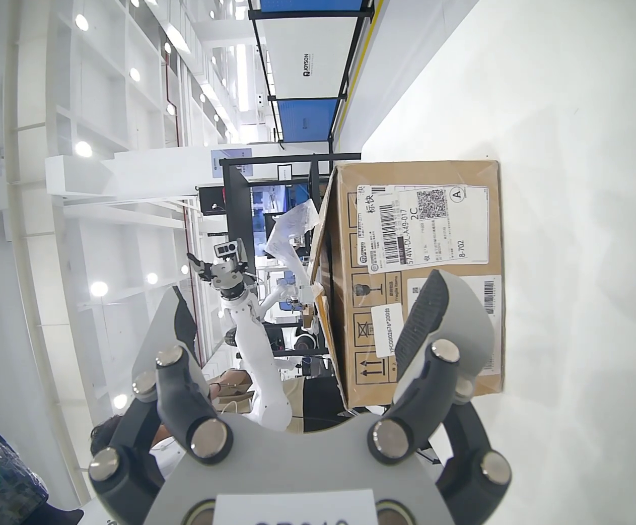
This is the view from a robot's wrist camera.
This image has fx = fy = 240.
Is the box at (424, 238) at less than 0.38 meters from the camera? Reply YES or NO. YES
Of the spot at pixel (560, 484) and the spot at pixel (45, 274), is the latter farther from the camera? Reply YES or NO. YES
Is the gap between the camera and the spot at pixel (94, 368) smaller than 8 meters? Reply YES or NO. YES
What is the true 3D distance from the box at (424, 238) to the spot at pixel (94, 368)? Answer in meters. approx 4.91 meters
In this photo, does the spot at pixel (565, 439) lie less than 0.4 meters from the point the shot was taken from? Reply YES or NO. YES
